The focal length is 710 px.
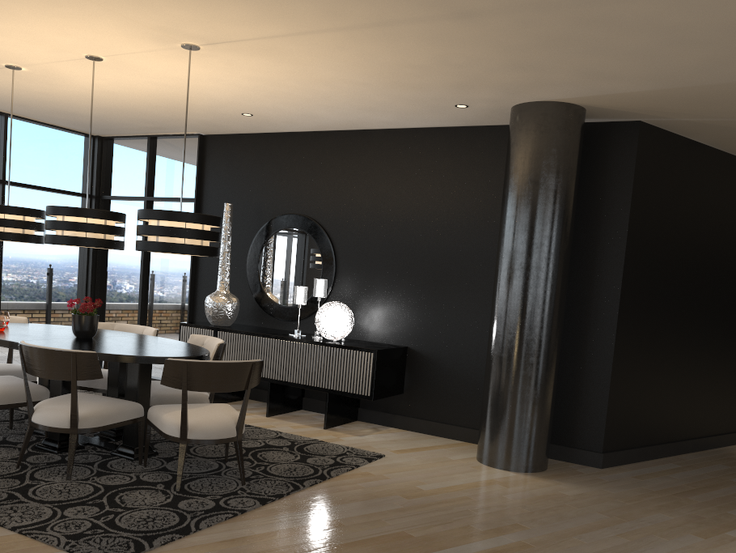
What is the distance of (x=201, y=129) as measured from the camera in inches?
294

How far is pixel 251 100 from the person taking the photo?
6.04 meters

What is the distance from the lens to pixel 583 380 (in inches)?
227

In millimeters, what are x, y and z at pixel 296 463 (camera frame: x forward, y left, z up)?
(4954, 506, -1321)

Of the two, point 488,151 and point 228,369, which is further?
point 488,151

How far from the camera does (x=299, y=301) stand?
6688 millimetres

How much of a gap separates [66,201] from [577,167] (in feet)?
18.7

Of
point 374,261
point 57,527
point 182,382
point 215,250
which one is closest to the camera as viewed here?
point 57,527

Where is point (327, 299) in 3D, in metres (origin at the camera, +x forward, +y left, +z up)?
(6.94, 0.40, -0.22)

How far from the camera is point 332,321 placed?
246 inches

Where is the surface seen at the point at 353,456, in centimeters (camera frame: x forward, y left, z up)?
(529, 11, -135)

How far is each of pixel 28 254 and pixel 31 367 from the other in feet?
13.1

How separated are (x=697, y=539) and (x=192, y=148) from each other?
6.08 m

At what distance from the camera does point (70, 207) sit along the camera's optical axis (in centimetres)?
484

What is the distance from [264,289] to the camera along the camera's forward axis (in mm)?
7293

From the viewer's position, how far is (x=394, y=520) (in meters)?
3.99

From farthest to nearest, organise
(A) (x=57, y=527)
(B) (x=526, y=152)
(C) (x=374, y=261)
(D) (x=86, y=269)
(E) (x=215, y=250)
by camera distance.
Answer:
(D) (x=86, y=269), (C) (x=374, y=261), (B) (x=526, y=152), (E) (x=215, y=250), (A) (x=57, y=527)

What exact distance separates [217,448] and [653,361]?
3.67 m

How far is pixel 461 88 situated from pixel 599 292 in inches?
76.9

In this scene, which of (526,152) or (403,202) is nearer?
(526,152)

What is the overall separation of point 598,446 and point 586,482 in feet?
1.90

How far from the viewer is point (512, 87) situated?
5043 millimetres

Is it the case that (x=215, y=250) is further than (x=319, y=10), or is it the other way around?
(x=215, y=250)
